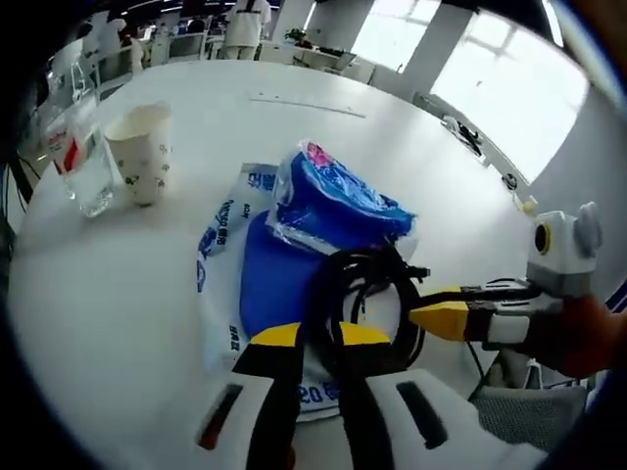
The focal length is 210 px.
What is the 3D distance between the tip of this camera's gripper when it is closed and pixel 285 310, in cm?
2.1

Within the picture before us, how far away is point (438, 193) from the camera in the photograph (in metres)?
0.341

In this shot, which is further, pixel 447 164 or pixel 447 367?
pixel 447 164

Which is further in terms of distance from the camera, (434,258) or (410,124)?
(410,124)

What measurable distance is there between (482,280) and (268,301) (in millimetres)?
308

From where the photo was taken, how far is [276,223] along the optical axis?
0.482 ft

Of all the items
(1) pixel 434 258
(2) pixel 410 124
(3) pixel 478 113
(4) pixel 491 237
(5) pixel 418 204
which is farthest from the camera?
(3) pixel 478 113

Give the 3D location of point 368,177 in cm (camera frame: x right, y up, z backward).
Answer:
(6.9, 7.9, -28.0)

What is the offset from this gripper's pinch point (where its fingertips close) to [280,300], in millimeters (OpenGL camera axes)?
(-24, 6, -9)

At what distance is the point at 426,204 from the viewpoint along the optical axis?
298 millimetres

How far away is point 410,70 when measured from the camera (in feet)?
6.992

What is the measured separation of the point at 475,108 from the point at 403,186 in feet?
8.366

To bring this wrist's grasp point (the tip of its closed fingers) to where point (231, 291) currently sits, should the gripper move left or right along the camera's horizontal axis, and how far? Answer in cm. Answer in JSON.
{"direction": "left", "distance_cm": 5.8}

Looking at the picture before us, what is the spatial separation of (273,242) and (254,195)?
5.3 centimetres

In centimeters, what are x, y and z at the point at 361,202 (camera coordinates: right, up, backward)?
(3.7, 2.8, -18.1)

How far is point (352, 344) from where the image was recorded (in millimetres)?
84

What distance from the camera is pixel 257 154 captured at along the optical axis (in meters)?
0.234

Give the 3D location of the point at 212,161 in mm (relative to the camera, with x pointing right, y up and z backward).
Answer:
(-124, 83, -204)

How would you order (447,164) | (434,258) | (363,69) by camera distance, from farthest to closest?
(363,69), (447,164), (434,258)

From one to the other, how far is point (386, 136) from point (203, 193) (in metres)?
0.405

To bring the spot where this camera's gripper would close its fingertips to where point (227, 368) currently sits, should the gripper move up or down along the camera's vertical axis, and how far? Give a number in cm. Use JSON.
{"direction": "down", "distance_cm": 2.7}

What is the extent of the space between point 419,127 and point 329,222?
721 millimetres

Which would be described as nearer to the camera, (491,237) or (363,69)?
(491,237)

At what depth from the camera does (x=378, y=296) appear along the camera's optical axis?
0.563ft

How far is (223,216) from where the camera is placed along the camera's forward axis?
6.18 inches

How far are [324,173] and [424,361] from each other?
199 mm

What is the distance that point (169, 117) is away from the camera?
0.112 m
